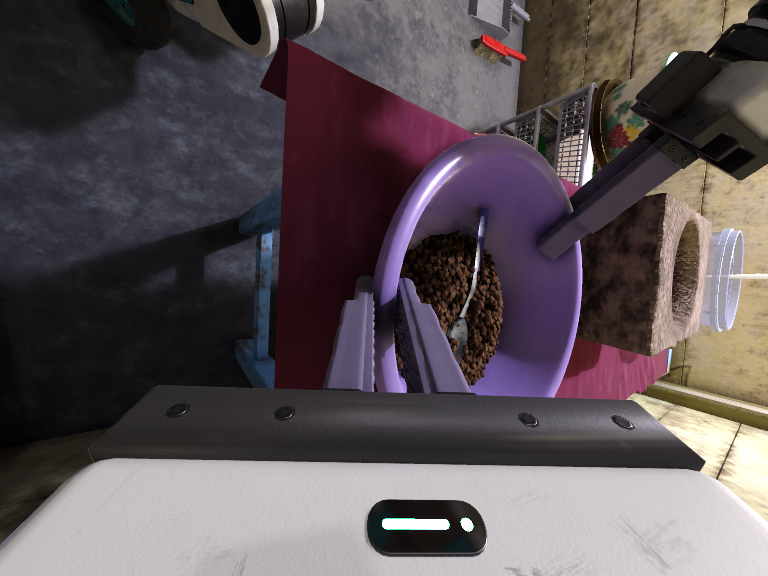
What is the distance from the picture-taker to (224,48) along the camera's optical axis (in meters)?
0.699

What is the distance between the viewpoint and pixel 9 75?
0.518 meters

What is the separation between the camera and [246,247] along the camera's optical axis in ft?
2.495

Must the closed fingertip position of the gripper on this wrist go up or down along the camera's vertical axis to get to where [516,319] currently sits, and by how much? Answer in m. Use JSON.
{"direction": "down", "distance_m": 0.035}

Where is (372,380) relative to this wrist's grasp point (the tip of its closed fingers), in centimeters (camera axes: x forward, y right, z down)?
(-10.9, -0.4, 2.8)

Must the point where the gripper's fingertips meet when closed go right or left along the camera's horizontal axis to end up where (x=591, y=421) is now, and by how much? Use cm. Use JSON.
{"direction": "right", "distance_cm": 5.1}

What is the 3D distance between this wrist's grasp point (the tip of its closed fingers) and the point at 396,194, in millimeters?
104

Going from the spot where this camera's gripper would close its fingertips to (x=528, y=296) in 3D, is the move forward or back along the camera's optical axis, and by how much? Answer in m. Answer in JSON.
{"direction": "forward", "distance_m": 0.140}

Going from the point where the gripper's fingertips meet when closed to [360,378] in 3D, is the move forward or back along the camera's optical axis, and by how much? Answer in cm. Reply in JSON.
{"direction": "back", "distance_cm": 11.1}

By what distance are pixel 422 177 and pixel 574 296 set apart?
0.246 metres

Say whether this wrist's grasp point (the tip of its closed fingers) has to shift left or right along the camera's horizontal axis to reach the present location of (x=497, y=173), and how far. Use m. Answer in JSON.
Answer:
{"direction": "right", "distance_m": 0.101}

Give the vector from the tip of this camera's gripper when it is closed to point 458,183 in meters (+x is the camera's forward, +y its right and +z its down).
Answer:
(0.048, 0.065, -0.095)

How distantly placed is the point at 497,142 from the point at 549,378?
9.66 inches

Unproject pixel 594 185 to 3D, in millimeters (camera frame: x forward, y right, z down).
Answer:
(283, 204, -99)

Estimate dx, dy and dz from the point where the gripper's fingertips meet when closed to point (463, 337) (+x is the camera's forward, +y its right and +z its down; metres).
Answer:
(0.091, 0.081, 0.047)

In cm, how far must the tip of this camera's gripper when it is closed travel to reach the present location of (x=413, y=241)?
8.5

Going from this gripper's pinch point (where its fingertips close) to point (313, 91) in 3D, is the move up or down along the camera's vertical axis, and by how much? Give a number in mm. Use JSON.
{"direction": "up", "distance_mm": 147}

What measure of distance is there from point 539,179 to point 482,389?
0.220 metres

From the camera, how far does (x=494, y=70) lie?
4.166 feet

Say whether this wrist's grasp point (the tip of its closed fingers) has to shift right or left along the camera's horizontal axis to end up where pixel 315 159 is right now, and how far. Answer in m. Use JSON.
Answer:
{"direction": "left", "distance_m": 0.051}
